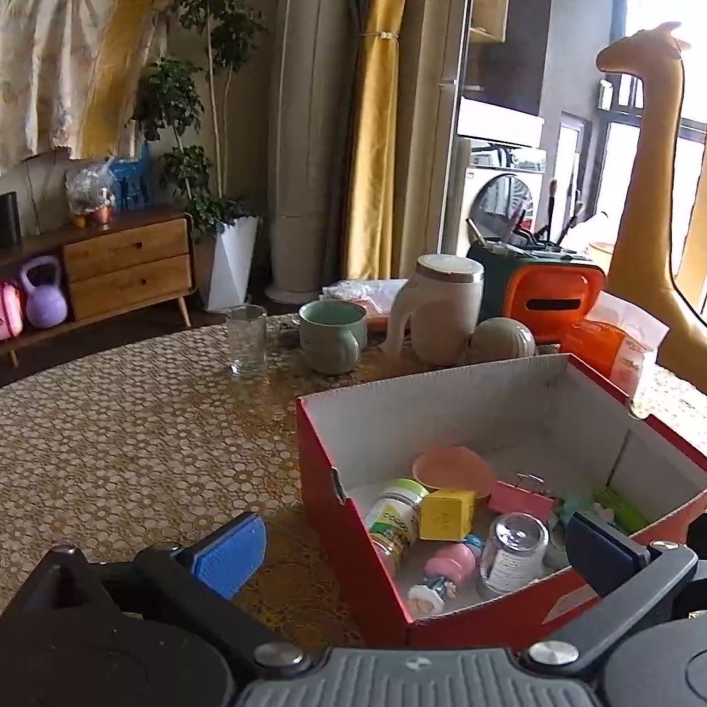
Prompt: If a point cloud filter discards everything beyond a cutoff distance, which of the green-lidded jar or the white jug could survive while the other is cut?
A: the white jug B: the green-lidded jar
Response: B: the green-lidded jar

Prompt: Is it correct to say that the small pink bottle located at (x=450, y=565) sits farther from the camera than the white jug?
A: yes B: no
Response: B: no

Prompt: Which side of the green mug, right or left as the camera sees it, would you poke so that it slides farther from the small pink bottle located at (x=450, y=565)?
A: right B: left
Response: A: right

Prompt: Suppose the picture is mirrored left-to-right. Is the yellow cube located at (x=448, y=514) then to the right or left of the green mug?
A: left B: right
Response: A: left

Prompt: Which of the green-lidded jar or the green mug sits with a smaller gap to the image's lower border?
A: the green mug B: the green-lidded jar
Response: B: the green-lidded jar

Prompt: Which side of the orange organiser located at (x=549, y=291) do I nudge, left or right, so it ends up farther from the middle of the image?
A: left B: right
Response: A: left

